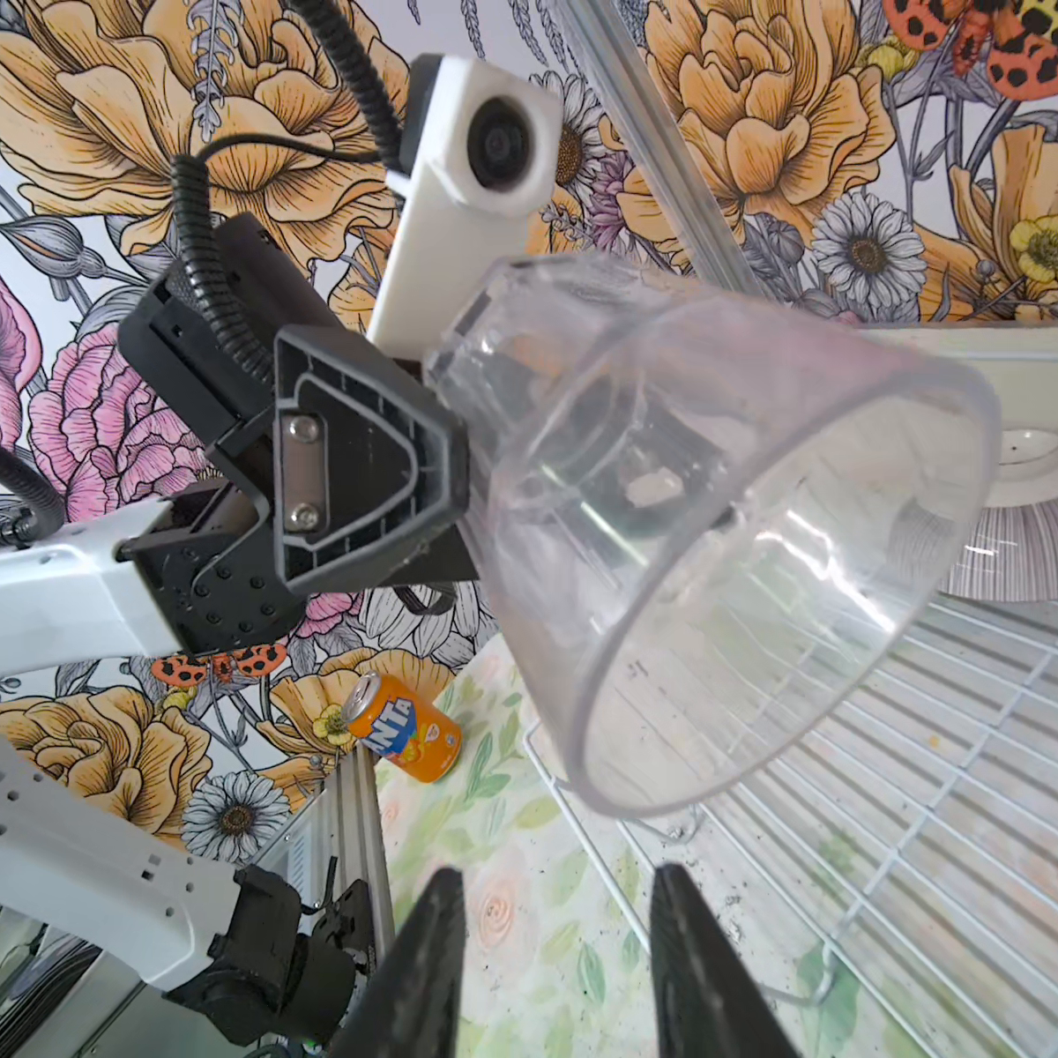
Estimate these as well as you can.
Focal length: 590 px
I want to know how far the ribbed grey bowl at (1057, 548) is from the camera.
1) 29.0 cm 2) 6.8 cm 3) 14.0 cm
1
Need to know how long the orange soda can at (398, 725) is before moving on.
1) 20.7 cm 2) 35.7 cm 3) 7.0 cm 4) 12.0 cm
4
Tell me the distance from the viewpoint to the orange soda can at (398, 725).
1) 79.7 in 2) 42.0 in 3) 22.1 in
3
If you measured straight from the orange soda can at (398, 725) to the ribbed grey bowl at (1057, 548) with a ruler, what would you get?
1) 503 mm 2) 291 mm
1
